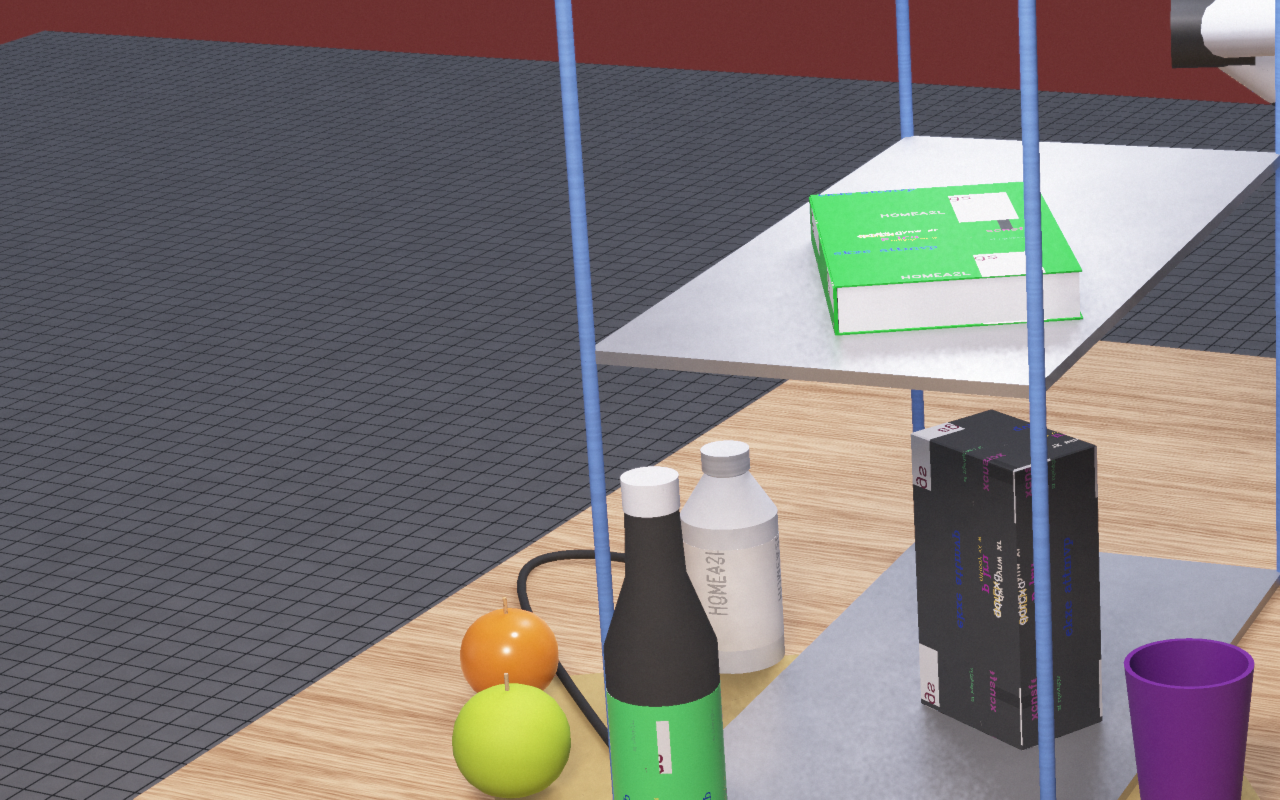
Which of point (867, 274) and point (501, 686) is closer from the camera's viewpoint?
point (867, 274)

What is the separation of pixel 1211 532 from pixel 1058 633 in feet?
1.231

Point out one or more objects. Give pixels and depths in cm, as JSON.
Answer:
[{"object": "box", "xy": [997, 576], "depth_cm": 182.4}]

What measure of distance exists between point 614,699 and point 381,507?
2820 mm

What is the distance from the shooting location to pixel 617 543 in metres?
2.232

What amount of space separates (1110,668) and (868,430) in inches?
20.14

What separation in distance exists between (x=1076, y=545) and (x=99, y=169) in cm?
489.8

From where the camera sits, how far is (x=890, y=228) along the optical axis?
1.783m

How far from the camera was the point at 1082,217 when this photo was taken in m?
1.881

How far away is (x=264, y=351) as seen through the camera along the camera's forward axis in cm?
522.8

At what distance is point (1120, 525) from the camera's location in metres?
2.203

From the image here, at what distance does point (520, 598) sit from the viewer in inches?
83.62

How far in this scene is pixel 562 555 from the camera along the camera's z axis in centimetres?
219.8

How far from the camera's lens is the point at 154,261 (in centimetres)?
580.4

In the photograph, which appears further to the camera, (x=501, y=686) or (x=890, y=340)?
(x=501, y=686)

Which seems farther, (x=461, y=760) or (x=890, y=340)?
(x=461, y=760)

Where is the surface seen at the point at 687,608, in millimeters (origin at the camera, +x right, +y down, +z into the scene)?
(25, 108, 1667)

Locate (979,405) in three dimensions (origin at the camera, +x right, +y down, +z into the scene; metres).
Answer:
(0.260, 0.004, 2.466)
